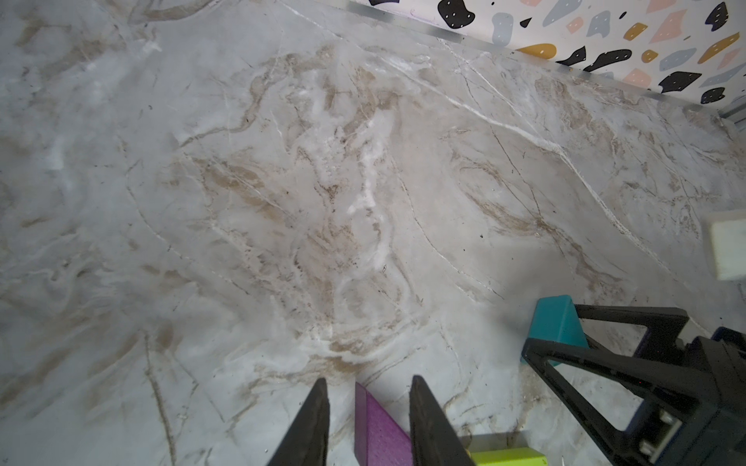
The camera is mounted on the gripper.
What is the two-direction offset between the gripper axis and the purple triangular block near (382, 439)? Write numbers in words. Right: one centimetre, then down: seven centimetres.
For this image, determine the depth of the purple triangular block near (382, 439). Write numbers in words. Fifteen centimetres.
